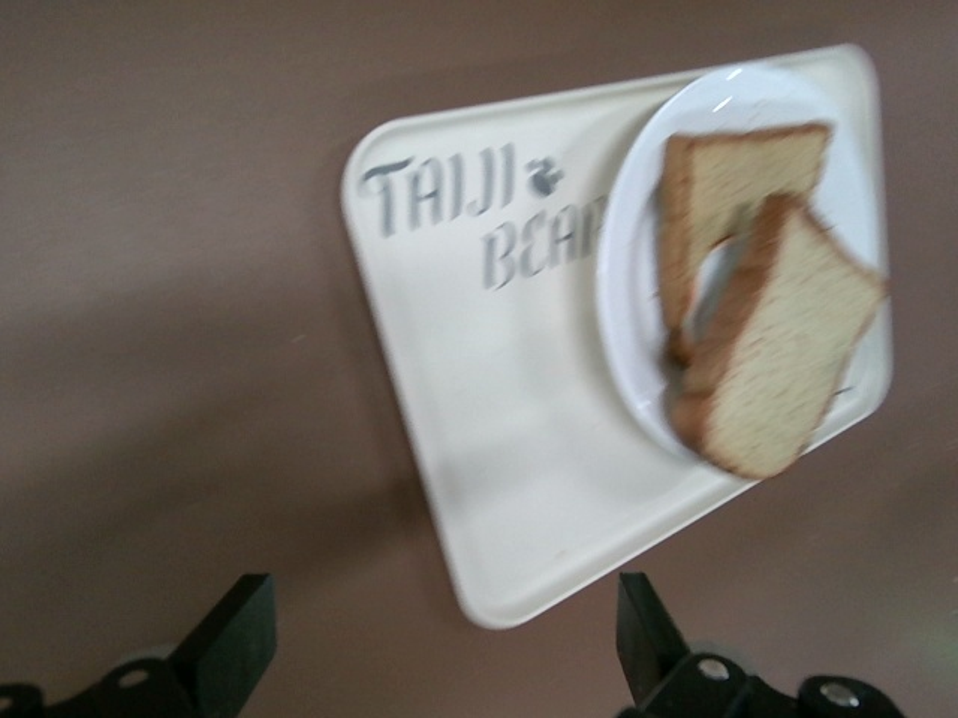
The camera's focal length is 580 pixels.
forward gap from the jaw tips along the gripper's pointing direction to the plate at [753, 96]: 18.8 centimeters
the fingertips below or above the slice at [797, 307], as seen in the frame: below
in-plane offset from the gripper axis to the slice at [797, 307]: right by 17.6 centimeters, up by 8.0 centimeters
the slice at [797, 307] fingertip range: 24.5 centimeters
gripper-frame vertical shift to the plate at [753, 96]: up by 20.3 centimeters
